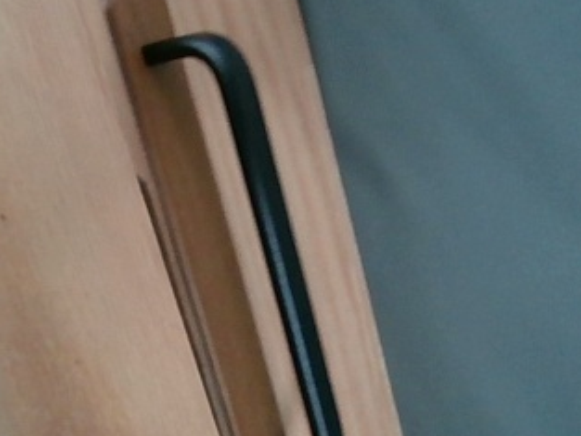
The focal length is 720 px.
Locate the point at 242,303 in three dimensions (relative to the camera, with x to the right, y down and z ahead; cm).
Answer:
(-1.8, 3.1, 26.4)

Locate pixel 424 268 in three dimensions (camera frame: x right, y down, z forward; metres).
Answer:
(0.067, 0.025, 0.363)

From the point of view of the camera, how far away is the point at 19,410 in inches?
6.85

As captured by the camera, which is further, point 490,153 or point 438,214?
point 438,214

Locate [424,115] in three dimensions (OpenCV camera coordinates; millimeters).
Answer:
(62, -48, 336)

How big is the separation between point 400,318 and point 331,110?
115 mm

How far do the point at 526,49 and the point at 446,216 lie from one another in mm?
86

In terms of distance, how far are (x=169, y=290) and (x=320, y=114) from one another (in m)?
0.15

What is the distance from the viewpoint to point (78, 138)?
202mm

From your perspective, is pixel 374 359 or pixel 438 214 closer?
pixel 438 214

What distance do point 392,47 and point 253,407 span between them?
173 millimetres

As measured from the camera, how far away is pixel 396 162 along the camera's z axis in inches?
13.76

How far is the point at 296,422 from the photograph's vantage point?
0.936 feet

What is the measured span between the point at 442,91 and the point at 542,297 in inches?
4.24

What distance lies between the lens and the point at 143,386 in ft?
0.71

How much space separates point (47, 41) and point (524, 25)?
200mm

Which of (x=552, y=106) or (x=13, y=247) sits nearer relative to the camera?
(x=13, y=247)

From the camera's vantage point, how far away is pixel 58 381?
18.7 centimetres

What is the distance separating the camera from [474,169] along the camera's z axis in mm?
334

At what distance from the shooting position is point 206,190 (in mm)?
251

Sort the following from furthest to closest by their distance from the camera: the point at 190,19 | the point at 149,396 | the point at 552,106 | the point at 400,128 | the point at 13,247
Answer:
1. the point at 400,128
2. the point at 552,106
3. the point at 190,19
4. the point at 149,396
5. the point at 13,247

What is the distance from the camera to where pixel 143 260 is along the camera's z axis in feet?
0.73

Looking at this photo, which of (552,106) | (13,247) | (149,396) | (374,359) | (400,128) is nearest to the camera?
(13,247)
